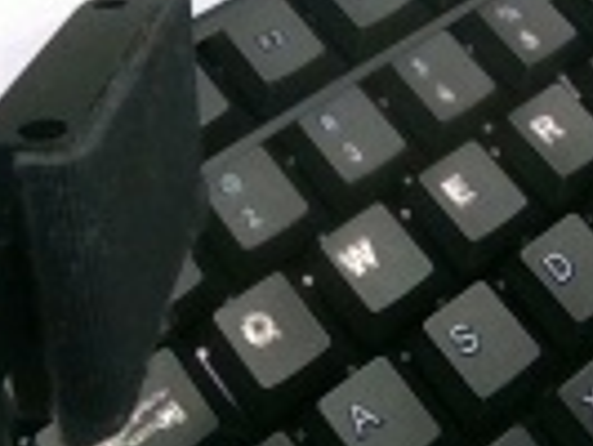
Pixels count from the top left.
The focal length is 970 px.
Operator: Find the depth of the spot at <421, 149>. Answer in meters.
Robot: Depth: 0.156m.
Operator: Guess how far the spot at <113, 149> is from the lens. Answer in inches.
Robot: Roughly 3.4in from the viewpoint.
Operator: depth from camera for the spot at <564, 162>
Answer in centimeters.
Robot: It's about 15.1cm away.
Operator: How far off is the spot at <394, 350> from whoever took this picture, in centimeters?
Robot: Approximately 14.3cm.
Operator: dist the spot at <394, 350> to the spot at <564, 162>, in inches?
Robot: roughly 1.6in
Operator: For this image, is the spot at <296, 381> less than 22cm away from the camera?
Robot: yes
